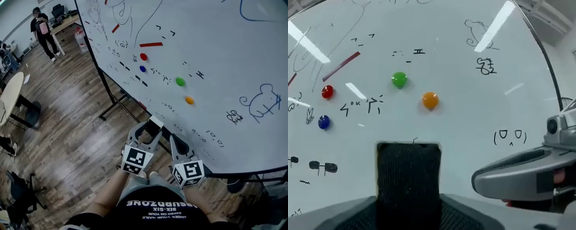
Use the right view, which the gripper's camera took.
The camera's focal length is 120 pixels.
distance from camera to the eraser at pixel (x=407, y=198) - 6.7 centimeters
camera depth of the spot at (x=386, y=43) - 24.4 centimeters
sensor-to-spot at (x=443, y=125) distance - 22.1 centimeters
